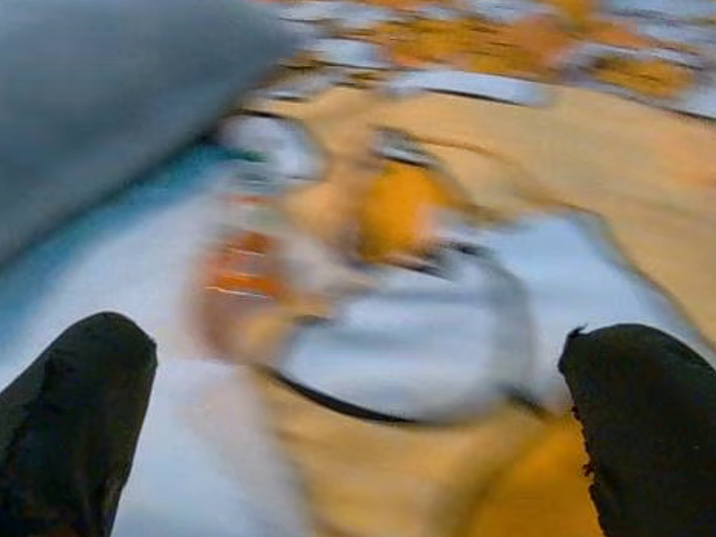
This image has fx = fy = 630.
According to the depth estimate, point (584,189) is 38.0 centimetres from the camera.
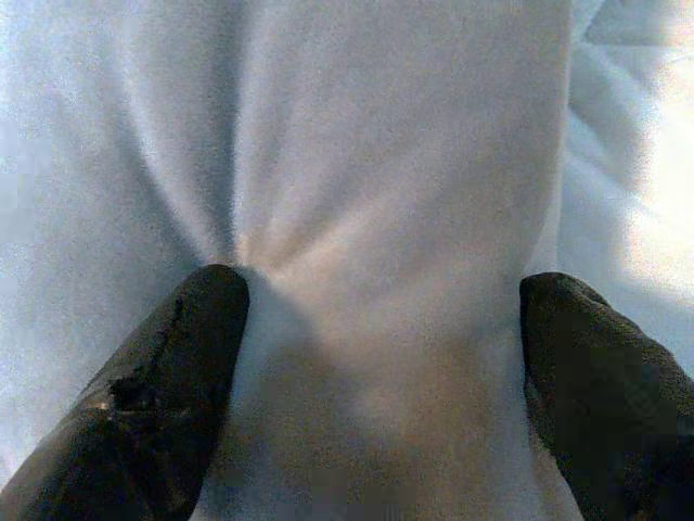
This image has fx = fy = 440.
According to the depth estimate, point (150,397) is 6.1 centimetres from the camera.
